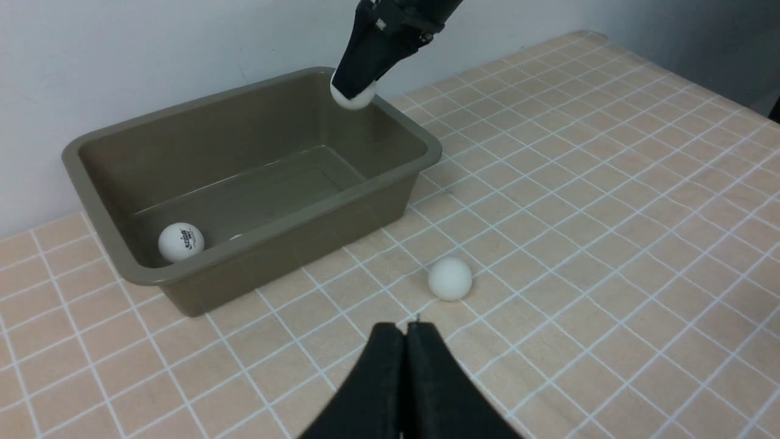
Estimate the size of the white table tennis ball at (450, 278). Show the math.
Real span ≈ 4.0 cm
Edge pixels: (450, 256), (450, 300)
Apparent span = 300 - 256 = 44 px
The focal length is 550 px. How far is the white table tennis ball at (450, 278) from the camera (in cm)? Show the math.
Distance from the camera = focal length · real span / apparent span = 550 · 4.0 / 44 = 50.0 cm
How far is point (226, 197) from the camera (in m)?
0.614
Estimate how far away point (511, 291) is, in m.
0.530
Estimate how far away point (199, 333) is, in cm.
48.0
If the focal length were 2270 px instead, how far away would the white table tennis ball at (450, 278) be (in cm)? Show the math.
Distance from the camera = focal length · real span / apparent span = 2270 · 4.0 / 44 = 206.4 cm
